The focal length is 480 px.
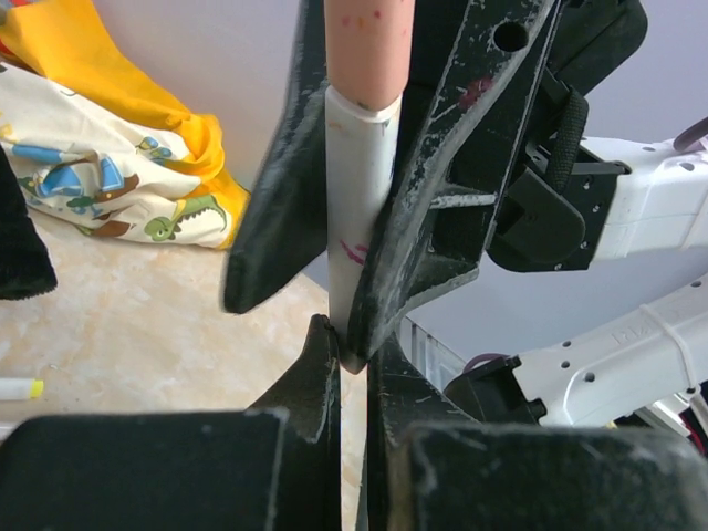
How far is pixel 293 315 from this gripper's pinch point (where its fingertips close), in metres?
0.382

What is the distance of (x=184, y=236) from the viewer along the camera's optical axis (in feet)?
1.521

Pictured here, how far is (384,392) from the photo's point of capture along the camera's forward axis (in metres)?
0.087

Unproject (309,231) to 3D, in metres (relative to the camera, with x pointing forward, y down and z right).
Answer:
(0.115, -0.008, -0.011)

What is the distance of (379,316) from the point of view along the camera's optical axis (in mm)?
102

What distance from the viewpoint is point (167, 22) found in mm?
579

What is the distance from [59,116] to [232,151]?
262 millimetres

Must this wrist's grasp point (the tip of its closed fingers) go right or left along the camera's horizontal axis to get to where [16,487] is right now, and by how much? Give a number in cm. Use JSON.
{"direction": "left", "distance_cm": 2.3}

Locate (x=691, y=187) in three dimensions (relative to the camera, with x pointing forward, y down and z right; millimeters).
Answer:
(248, -41, 178)

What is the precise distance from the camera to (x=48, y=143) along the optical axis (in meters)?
0.368

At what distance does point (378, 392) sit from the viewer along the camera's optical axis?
87 millimetres

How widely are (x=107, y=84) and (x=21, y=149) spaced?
0.207 m

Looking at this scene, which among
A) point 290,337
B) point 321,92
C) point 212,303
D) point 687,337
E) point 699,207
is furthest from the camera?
point 290,337

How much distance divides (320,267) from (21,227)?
1.386 feet

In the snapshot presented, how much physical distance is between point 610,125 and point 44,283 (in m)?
0.582

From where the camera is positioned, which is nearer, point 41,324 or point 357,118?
point 357,118

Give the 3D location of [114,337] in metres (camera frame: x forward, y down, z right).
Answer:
(0.350, 0.053, -0.176)

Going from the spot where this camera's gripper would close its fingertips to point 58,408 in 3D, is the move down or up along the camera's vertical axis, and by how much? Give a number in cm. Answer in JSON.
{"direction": "down", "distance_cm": 6.7}

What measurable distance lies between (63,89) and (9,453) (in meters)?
0.462

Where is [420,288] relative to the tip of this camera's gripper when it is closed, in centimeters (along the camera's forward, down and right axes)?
(-2.4, -1.3, 1.7)

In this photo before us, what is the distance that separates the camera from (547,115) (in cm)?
22.1

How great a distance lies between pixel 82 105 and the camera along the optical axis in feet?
1.317

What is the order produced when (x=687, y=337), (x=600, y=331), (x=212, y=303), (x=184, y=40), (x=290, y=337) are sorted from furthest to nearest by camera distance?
(x=184, y=40) > (x=290, y=337) > (x=212, y=303) > (x=600, y=331) > (x=687, y=337)

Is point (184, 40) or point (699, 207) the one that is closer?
point (699, 207)

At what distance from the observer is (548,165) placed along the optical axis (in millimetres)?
226

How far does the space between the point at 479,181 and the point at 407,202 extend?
0.054 meters

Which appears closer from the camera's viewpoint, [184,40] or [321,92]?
[321,92]
